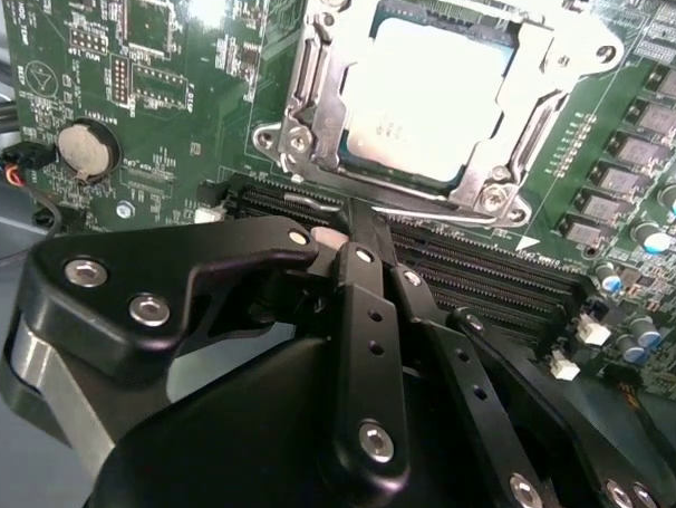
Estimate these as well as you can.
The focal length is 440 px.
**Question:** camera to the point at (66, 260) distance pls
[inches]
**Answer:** Approx. 2.7 inches

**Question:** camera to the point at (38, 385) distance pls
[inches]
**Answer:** Approx. 2.8 inches

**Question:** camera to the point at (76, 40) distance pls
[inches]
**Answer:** Approx. 5.9 inches

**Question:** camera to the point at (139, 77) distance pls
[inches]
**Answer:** Approx. 6.0 inches

